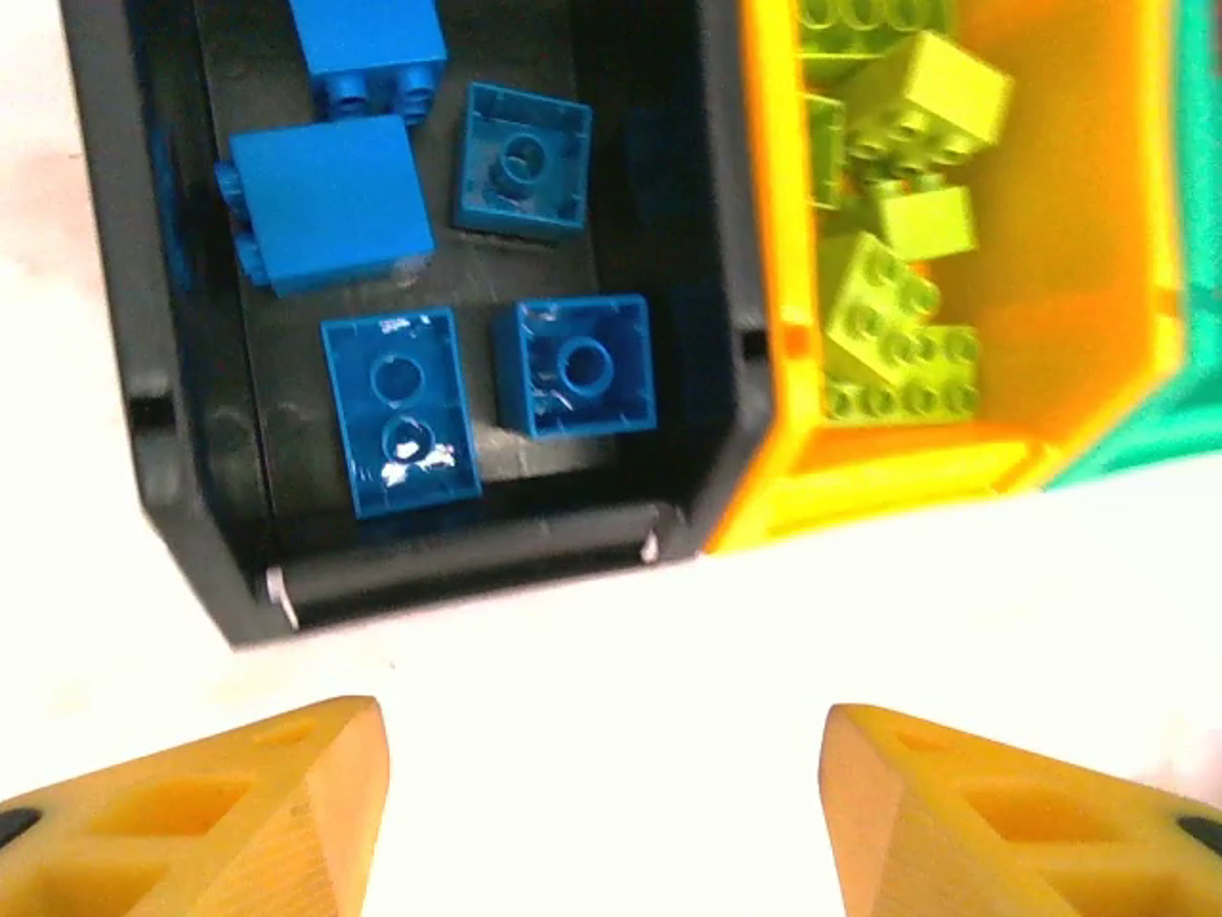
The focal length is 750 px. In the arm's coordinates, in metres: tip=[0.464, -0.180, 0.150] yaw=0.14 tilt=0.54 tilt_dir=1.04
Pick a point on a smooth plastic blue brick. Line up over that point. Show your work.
Smooth plastic blue brick: at (396, 377)
Going straight down, the gripper lands at: (464, 589)
Gap right in the image ≈ -0.015 m
Gap up in the image ≈ 0.053 m
Image right, in the arm's axes = (cos(yaw), sin(yaw)) = (cos(0.14), sin(0.14)) = (0.990, 0.140)
Image up, in the arm's axes = (-sin(yaw), cos(yaw)) = (-0.140, 0.990)
Move = gap right × image right + gap up × image up = -0.015 × (0.990, 0.140) + 0.053 × (-0.140, 0.990) = (-0.022, 0.050) m
Goal = tip + move = (0.464, -0.180) + (-0.022, 0.050) = (0.442, -0.130) m
Distance to move = √((-0.022)² + 0.050²) = 0.055 m
Lined up before moving (within 0.02 m)? 0.055 ≥ 0.02, so no
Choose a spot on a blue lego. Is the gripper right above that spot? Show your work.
Blue lego: at (375, 52)
Going straight down, the gripper lands at: (464, 589)
Gap right in the image ≈ -0.021 m
Gap up in the image ≈ 0.124 m
Image right, in the arm's axes = (cos(yaw), sin(yaw)) = (cos(0.14), sin(0.14)) = (0.990, 0.140)
Image up, in the arm's axes = (-sin(yaw), cos(yaw)) = (-0.140, 0.990)
Move = gap right × image right + gap up × image up = -0.021 × (0.990, 0.140) + 0.124 × (-0.140, 0.990) = (-0.038, 0.120) m
Goal = tip + move = (0.464, -0.180) + (-0.038, 0.120) = (0.426, -0.060) m
Distance to move = √((-0.038)² + 0.120²) = 0.126 m
Lined up (within 0.02 m)? 0.126 ≥ 0.02, so no
